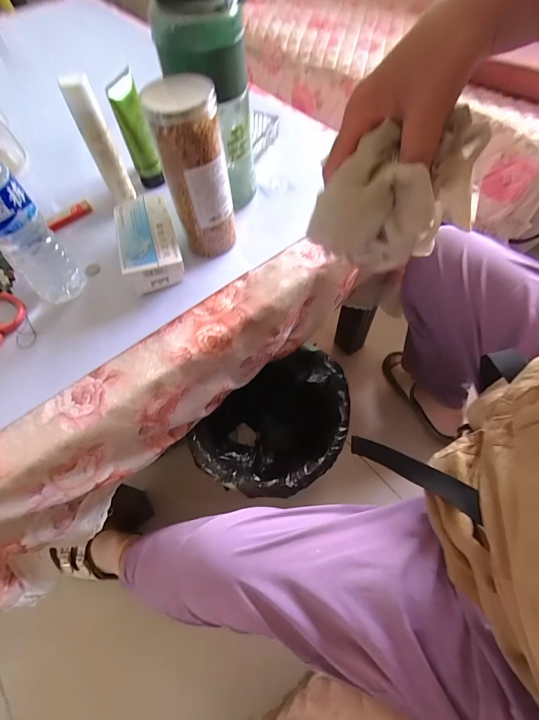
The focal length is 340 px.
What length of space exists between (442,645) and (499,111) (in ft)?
2.762

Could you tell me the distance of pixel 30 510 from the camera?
14.76 inches

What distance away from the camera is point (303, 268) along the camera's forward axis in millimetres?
457

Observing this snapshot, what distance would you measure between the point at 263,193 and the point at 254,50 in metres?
0.655

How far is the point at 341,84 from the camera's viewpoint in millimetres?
776

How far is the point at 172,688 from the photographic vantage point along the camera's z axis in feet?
2.335

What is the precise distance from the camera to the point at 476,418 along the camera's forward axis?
0.377m

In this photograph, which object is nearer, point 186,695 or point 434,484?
point 434,484

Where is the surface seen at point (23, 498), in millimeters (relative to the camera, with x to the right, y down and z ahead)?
(-266, 150, 368)

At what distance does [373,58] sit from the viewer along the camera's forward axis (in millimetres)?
811

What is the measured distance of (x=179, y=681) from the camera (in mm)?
723

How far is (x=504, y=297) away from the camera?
0.445 metres

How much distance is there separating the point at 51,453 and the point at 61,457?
0.012 meters

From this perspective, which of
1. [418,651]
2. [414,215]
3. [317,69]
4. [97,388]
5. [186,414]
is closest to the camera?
[414,215]

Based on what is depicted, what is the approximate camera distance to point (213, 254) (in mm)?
467

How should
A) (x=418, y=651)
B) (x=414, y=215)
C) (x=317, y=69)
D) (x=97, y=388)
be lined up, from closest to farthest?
(x=414, y=215)
(x=418, y=651)
(x=97, y=388)
(x=317, y=69)

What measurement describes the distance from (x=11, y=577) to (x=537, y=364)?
684mm

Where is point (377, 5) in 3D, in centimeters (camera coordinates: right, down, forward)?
(27.4, -89.7, 86.0)

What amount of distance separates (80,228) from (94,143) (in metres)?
0.136

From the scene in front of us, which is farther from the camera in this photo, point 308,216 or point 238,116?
point 308,216

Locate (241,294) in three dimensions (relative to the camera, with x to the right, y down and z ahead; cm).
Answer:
(-3.6, -8.5, 44.3)

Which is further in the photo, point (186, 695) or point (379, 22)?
point (379, 22)

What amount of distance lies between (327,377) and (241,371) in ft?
0.542
